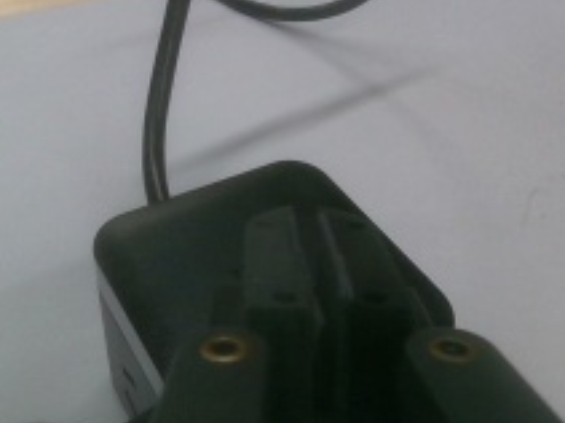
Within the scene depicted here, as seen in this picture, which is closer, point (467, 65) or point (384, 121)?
point (384, 121)

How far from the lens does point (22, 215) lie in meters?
0.196

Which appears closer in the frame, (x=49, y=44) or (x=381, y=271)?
(x=381, y=271)

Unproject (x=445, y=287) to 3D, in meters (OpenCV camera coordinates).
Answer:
(0.055, 0.026, 0.201)

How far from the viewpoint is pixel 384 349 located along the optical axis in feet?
0.261

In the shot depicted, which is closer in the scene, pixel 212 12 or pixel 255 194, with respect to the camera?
pixel 255 194

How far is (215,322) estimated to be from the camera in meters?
0.084

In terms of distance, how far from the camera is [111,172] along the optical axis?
21.6 centimetres

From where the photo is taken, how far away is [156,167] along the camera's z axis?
18.1cm

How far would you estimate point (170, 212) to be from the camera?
0.417 ft

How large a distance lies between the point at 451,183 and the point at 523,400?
0.184m

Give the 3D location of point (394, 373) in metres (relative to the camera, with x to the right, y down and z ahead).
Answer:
(0.015, 0.022, 0.079)

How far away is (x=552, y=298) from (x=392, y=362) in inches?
5.81

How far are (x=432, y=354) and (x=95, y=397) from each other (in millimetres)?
113

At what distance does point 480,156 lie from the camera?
25.6 cm

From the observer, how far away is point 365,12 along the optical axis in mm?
335

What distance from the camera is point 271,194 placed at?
0.409 feet

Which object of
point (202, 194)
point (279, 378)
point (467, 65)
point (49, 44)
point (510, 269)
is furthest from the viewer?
point (467, 65)

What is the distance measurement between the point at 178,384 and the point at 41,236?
0.145 metres

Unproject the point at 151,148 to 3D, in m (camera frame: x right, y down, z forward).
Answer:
(-0.042, -0.020, 0.182)

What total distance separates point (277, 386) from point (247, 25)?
0.262 metres

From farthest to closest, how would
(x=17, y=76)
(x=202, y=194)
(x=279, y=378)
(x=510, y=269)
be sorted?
(x=17, y=76) > (x=510, y=269) > (x=202, y=194) > (x=279, y=378)

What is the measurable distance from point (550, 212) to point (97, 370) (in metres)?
0.180
